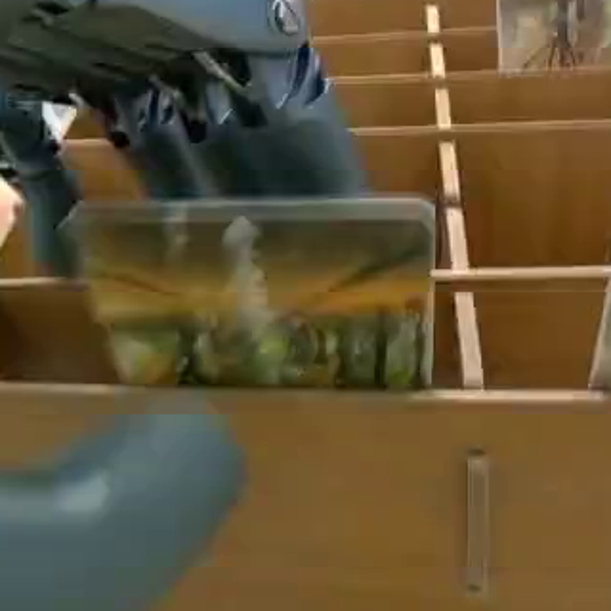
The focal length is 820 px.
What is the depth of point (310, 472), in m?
0.14
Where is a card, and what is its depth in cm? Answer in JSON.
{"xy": [264, 293], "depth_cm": 12.9}
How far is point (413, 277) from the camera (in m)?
0.12
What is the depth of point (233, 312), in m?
0.13
